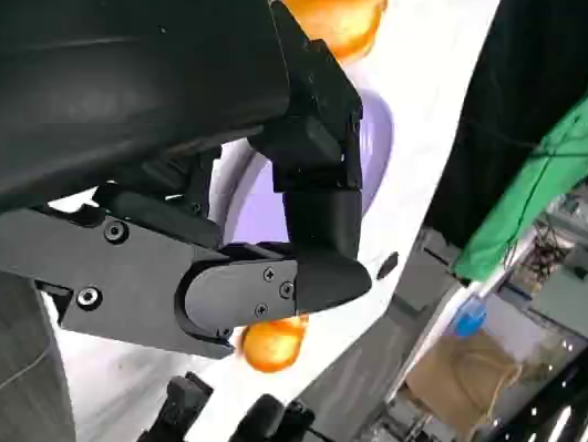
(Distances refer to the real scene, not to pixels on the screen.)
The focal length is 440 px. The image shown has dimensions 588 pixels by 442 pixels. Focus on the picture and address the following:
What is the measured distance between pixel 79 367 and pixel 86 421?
68 mm

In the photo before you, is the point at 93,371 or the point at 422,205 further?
the point at 422,205

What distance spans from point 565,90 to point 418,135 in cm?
37.9

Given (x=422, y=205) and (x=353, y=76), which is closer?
(x=353, y=76)

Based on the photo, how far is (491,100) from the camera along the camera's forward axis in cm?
75.1

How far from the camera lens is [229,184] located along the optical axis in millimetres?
305

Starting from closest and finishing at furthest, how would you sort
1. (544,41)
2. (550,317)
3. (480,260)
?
(544,41) < (480,260) < (550,317)

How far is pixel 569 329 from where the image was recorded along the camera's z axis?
43.71 inches

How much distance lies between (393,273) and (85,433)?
0.569m

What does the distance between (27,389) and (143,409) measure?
0.970m

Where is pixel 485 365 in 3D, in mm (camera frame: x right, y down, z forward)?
(568, 429, 1273)

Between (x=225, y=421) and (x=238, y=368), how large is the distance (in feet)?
0.374

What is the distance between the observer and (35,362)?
1102 mm

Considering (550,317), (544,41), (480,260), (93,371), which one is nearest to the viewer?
(93,371)

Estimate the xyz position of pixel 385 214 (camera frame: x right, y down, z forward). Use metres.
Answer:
(0.123, -0.009, 0.586)

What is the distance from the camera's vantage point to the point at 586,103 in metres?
0.725

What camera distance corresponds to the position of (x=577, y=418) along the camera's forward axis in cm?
362.5

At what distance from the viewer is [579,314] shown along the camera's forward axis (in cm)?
113.7

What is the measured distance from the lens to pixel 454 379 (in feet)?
4.222

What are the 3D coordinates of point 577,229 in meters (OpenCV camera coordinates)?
(0.880, 0.028, 1.336)

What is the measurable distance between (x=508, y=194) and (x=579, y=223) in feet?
2.483

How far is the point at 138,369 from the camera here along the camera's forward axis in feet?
1.142

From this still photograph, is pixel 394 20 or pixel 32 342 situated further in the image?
pixel 32 342
